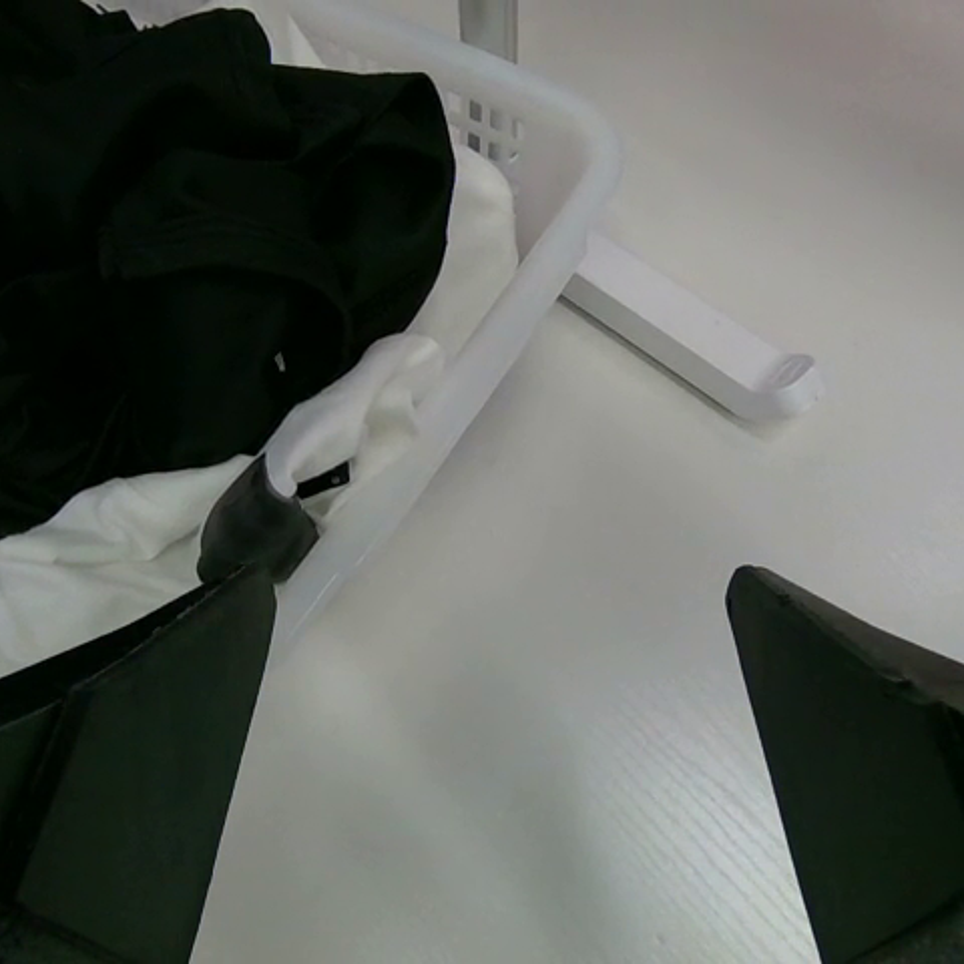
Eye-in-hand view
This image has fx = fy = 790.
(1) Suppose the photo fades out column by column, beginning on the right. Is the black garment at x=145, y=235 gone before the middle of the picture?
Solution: no
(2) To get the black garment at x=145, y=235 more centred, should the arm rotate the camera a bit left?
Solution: yes
